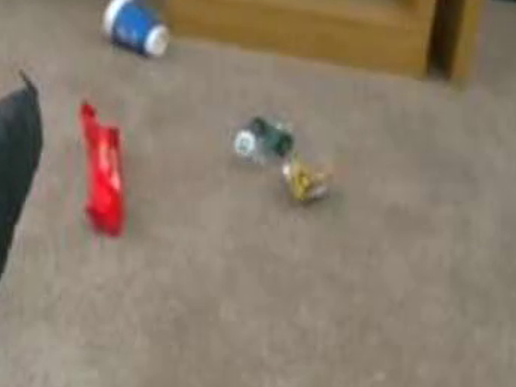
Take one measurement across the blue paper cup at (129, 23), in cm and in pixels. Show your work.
Actual size: about 14.2 cm
Edge pixels: (105, 7), (167, 48)
Size in the image = sqrt((167 - 105)^2 + (48 - 7)^2) = 74 px
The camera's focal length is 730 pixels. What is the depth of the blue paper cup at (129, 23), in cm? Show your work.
Depth = focal length * actual size / size in the image = 730 * 14.2 / 74 = 140.1 cm
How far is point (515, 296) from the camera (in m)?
1.043
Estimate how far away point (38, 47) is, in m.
1.431
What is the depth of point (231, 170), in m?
1.187
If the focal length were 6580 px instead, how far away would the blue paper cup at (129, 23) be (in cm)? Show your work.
Depth = focal length * actual size / size in the image = 6580 * 14.2 / 74 = 1262.6 cm
